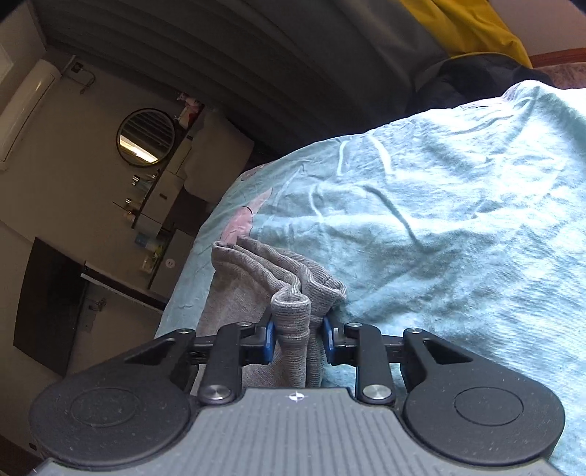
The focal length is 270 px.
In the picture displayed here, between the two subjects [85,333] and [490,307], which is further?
[85,333]

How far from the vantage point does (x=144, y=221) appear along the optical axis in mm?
1365

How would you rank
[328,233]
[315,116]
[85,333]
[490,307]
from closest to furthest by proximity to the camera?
[490,307], [328,233], [315,116], [85,333]

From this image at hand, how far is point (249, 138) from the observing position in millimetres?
1385

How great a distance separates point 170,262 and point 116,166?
809mm

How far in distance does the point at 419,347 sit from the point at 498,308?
3.8 centimetres

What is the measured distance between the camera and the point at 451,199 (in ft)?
0.43

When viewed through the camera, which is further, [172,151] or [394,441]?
[172,151]

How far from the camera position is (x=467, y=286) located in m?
0.10

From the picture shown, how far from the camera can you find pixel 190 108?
1497mm

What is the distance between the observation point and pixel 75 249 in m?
1.42

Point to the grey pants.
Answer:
(256, 293)

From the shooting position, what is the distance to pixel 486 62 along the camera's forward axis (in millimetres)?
415

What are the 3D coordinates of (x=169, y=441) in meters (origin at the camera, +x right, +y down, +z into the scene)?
(-0.024, 0.036, 0.038)

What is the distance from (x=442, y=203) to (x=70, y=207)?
2.06 metres

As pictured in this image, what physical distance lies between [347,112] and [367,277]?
0.98m

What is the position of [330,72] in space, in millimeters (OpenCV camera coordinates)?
(111, -584, 766)

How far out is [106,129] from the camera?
56.20 inches
